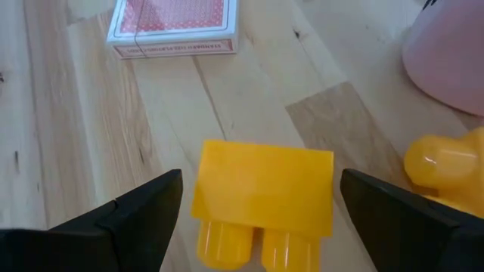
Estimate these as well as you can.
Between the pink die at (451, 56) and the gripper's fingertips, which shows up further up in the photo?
the pink die at (451, 56)

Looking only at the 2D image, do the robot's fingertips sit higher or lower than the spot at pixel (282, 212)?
higher

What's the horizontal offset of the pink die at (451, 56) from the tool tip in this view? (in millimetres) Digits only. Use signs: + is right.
92

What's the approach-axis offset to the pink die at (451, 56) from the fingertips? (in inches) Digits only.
1.2

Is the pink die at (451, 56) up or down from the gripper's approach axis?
up

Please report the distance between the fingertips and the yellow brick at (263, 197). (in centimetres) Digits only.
0.8

